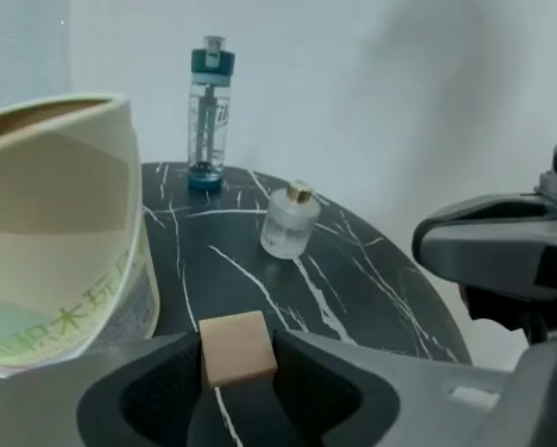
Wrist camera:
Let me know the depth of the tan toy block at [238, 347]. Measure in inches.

Roughly 3.9 in

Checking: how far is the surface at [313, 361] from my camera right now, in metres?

Roughly 0.076 m

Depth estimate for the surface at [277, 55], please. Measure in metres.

Roughly 0.448 m

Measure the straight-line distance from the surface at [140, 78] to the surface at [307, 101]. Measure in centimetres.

Roughly 59.6 cm

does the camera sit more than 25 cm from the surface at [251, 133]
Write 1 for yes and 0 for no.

1

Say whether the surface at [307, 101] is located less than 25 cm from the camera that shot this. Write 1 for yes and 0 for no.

0

